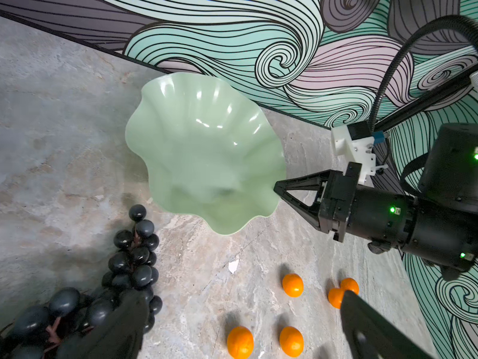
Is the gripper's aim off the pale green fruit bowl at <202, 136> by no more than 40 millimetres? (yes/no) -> No.
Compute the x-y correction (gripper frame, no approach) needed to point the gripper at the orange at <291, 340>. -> 66 millimetres to the right, 215 millimetres down.
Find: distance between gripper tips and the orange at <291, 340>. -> 244 millimetres.
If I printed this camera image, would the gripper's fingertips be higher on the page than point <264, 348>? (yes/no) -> Yes.
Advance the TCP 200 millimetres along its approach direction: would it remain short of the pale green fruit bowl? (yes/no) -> Yes.
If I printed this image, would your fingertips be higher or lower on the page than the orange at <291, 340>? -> Higher.
